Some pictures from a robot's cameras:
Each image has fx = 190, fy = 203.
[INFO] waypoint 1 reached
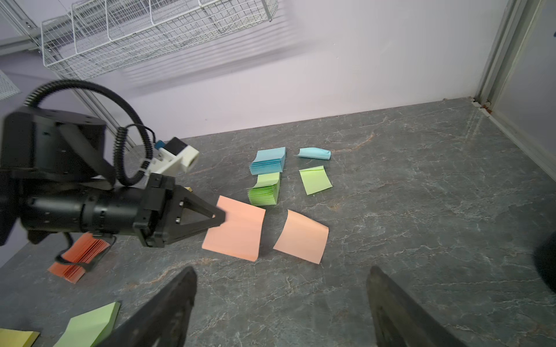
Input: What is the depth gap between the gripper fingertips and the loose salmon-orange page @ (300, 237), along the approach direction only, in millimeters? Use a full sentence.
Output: Counting only the direction the gripper points, the loose salmon-orange page @ (300, 237) is ahead of the jaw tips by 175 mm.
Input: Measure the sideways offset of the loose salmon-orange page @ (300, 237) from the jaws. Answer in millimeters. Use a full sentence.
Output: Centering the tool tip on the loose salmon-orange page @ (300, 237) calls for a sideways translation of 33 mm to the right.
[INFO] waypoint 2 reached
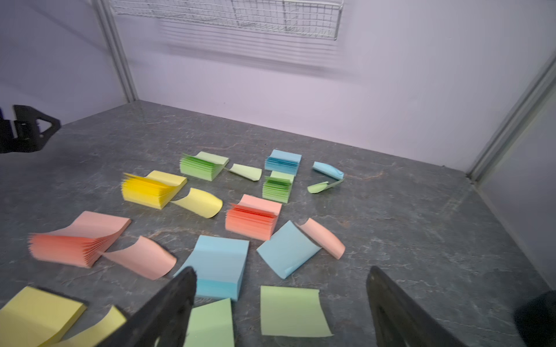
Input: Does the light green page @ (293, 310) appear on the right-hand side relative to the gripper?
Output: Yes.
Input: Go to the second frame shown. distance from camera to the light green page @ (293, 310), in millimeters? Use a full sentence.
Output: The light green page @ (293, 310) is at a depth of 241 mm.
